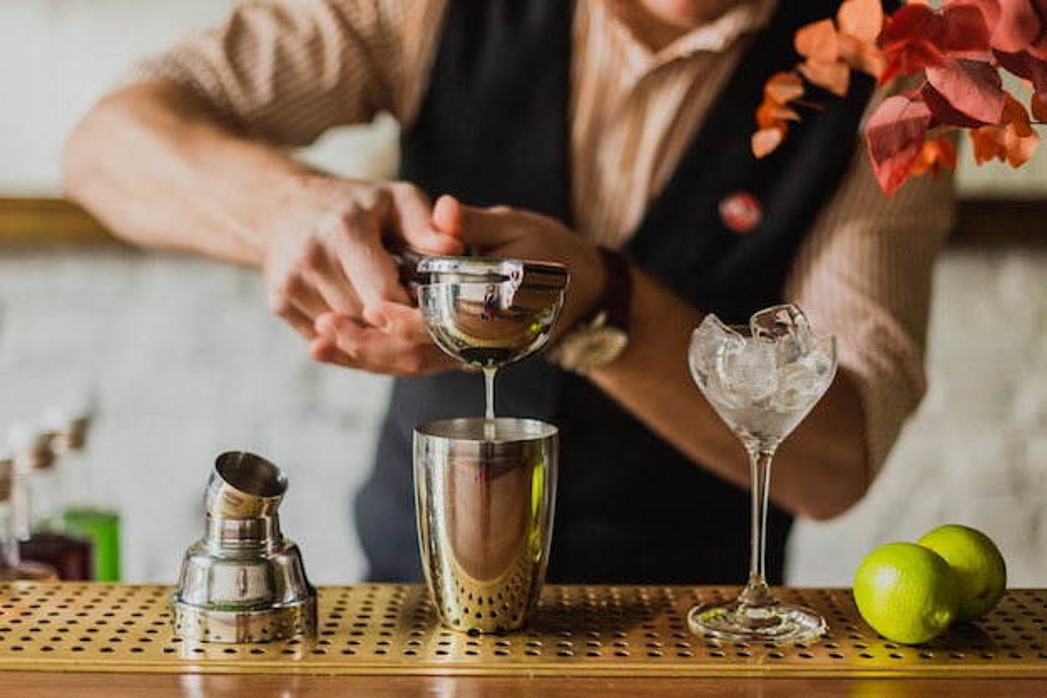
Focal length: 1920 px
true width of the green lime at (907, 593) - 0.058 meters
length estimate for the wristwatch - 0.083 meters
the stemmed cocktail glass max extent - 0.182 meters
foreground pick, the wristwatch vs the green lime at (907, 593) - the green lime
